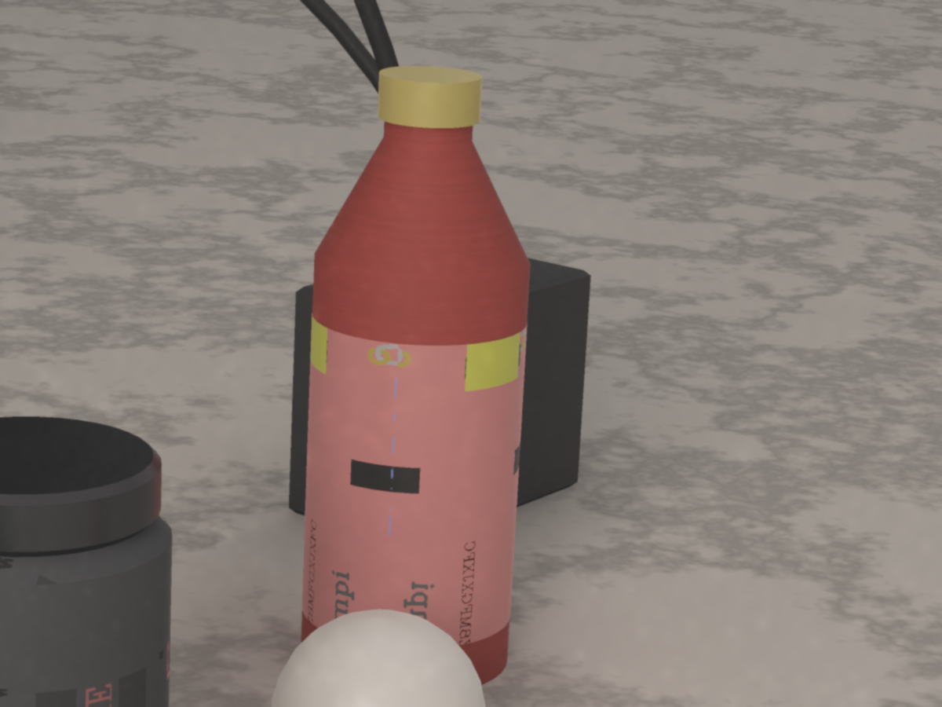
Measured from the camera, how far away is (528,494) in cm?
93.9

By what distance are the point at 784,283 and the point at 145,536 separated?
0.736 meters

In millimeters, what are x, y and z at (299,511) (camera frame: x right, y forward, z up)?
(-61, 916, -56)

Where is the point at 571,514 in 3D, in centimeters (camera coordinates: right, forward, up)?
(3.7, 93.4, -5.8)

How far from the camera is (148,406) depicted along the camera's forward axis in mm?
1037

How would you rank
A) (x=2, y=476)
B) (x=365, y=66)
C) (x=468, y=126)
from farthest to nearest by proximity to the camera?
(x=365, y=66)
(x=468, y=126)
(x=2, y=476)

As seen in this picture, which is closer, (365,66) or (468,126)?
(468,126)

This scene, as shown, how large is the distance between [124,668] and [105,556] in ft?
0.091

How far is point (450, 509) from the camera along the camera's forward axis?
752 mm

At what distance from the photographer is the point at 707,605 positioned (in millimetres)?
851

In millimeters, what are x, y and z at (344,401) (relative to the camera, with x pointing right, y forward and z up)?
(-37, 748, -14)

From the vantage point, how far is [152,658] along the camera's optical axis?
60.9 cm

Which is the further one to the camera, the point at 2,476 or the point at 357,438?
the point at 357,438

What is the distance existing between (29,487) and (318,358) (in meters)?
0.182

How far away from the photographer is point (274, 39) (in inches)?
78.64

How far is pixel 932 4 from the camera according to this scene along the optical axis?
241.4 cm

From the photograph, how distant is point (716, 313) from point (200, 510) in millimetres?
388

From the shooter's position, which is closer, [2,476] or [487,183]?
[2,476]

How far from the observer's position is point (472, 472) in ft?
2.467

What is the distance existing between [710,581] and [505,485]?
0.135 meters

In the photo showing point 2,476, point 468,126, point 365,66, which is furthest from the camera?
point 365,66

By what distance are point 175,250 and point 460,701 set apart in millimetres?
672

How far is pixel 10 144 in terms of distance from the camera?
1545 millimetres
